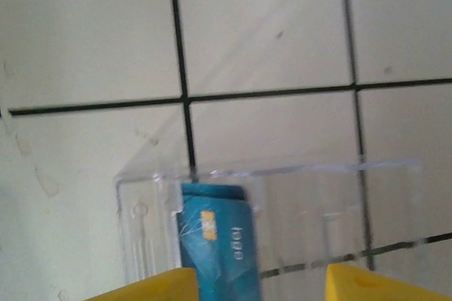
Relative to the gripper, how far over to the left or right is the blue credit card near (x=214, y=221) (inches)? -> left by 0.6
Camera distance of the blue credit card near (x=214, y=221) (inches)? -> 5.2
